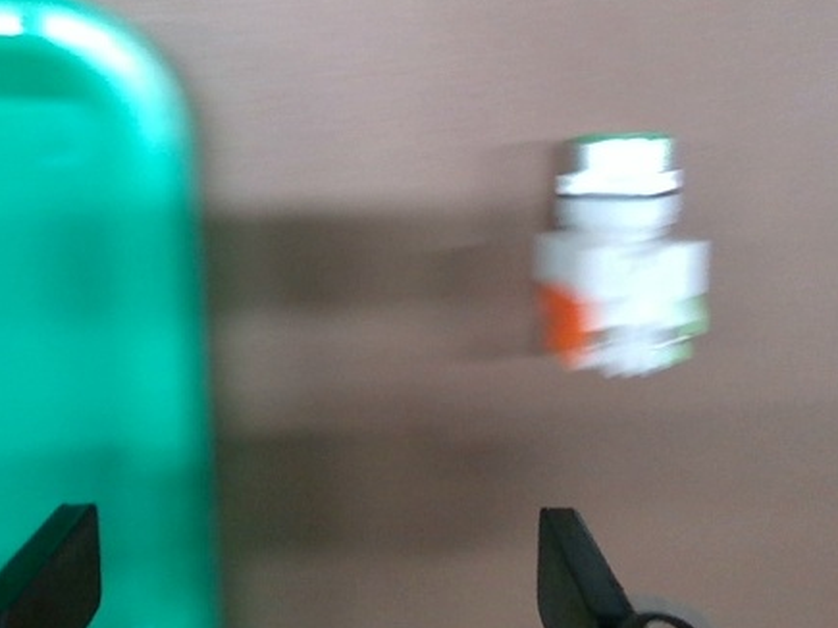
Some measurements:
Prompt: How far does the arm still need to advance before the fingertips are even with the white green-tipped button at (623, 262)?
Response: ~1.4in

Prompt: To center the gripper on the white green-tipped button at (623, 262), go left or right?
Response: right

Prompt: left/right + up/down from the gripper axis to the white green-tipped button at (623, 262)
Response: 3.0in right / 2.1in up

